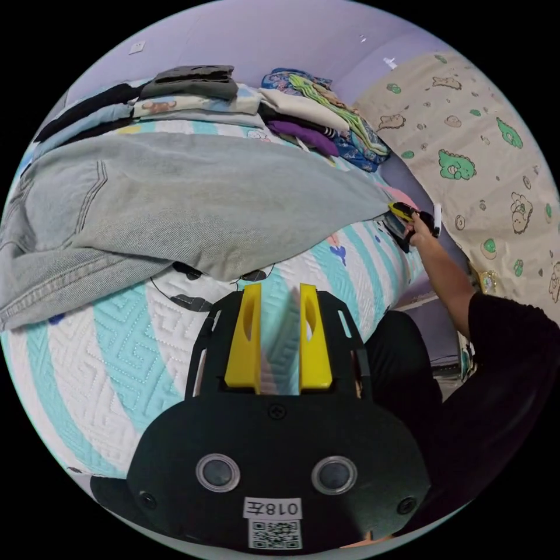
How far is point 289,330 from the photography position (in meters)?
0.226

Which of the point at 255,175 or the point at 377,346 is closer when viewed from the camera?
the point at 255,175

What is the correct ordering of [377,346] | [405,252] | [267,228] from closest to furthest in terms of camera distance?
[267,228]
[377,346]
[405,252]

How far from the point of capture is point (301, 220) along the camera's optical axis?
1.020 ft

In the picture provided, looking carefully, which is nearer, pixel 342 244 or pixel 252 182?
pixel 252 182

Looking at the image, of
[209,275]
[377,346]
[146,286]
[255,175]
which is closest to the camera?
[146,286]

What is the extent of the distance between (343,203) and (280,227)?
329 millimetres

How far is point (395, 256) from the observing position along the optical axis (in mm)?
586

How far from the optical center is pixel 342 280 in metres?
0.324

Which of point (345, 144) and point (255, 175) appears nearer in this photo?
point (255, 175)

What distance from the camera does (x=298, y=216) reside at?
1.024ft

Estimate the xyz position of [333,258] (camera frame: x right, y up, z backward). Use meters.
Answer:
(0.112, 0.057, -0.336)

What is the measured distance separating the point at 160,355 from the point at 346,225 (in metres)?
0.497

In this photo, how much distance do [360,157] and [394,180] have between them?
38.2 centimetres

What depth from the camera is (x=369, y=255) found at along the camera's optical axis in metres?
0.442

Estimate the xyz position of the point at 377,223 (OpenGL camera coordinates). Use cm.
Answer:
(43.6, 28.1, -64.2)

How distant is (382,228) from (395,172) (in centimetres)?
81.3

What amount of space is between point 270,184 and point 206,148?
19.1cm

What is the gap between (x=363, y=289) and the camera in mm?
363

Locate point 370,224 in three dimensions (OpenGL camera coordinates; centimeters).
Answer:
(35.4, 24.2, -57.2)

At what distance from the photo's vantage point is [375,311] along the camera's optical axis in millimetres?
394

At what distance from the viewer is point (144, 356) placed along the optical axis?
0.406 ft

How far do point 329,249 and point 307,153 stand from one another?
45.5 cm
